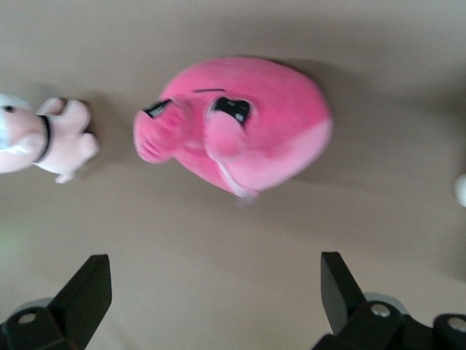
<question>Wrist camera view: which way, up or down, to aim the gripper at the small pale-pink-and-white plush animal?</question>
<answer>up</answer>
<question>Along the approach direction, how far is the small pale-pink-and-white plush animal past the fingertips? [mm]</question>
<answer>~296 mm</answer>
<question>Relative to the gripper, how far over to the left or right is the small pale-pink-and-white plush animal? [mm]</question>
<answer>left: 292 mm</answer>
